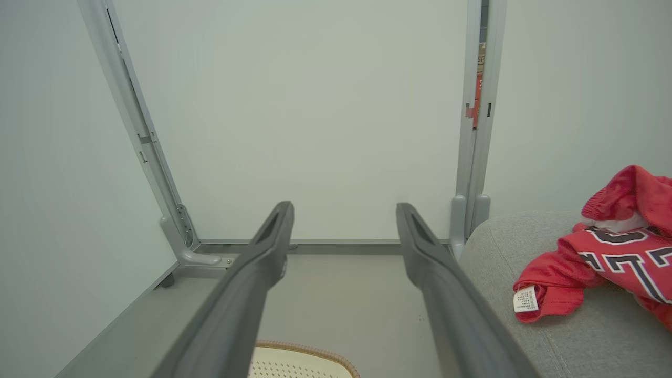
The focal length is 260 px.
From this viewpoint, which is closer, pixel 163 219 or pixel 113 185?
pixel 113 185

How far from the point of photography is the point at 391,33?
0.628 m

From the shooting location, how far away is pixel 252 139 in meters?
0.799

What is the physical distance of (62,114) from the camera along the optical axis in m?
0.556

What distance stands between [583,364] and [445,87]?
0.610 meters

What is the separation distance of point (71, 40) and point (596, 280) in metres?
1.054

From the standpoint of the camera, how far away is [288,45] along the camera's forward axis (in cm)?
67.5

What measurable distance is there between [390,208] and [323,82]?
424 mm

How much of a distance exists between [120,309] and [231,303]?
87.9 centimetres

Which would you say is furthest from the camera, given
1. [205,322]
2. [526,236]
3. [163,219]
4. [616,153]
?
[163,219]

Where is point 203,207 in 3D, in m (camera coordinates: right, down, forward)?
(-0.481, 0.065, 0.936)

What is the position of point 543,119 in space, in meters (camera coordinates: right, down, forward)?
(0.536, -0.181, 0.645)

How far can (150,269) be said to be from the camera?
30.40 inches

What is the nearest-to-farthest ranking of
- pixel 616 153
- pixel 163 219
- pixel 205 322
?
pixel 205 322 → pixel 616 153 → pixel 163 219

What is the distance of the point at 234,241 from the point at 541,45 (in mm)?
1098

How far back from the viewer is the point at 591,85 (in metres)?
0.594

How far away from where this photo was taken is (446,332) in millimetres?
62

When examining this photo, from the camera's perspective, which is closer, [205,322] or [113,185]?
[205,322]

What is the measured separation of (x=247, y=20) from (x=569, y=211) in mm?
826

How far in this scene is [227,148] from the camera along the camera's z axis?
2.708 feet

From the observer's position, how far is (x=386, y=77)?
67.1 cm

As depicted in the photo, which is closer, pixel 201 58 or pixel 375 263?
pixel 201 58

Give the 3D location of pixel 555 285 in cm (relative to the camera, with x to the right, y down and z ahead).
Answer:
(24.0, 10.5, 27.2)
